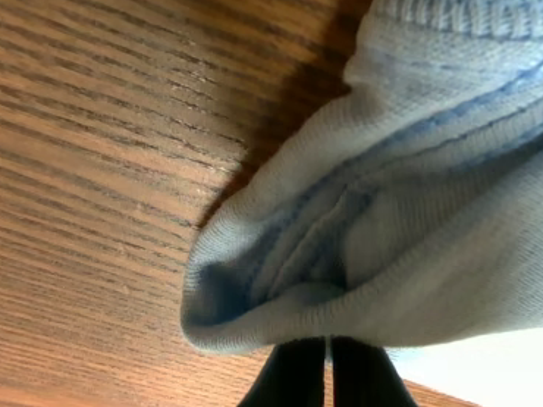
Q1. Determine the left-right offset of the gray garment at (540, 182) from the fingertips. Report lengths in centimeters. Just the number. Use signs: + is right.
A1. 3.1

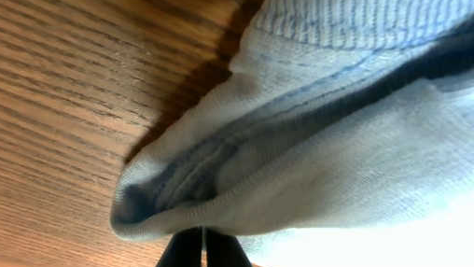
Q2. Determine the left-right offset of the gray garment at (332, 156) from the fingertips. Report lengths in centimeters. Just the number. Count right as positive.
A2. 3.2

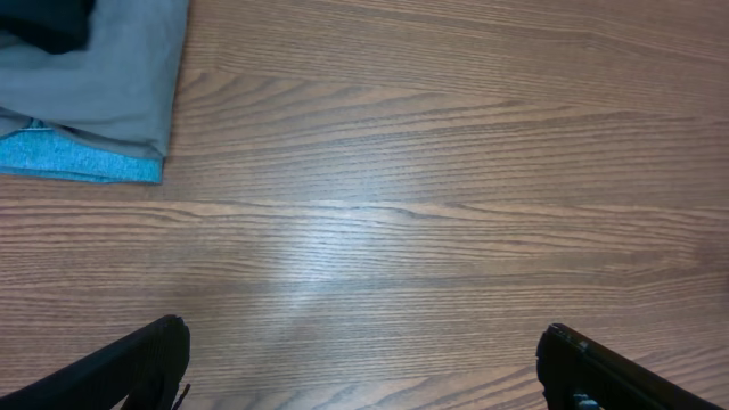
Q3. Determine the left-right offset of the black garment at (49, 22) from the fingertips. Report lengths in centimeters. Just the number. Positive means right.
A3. -19.6

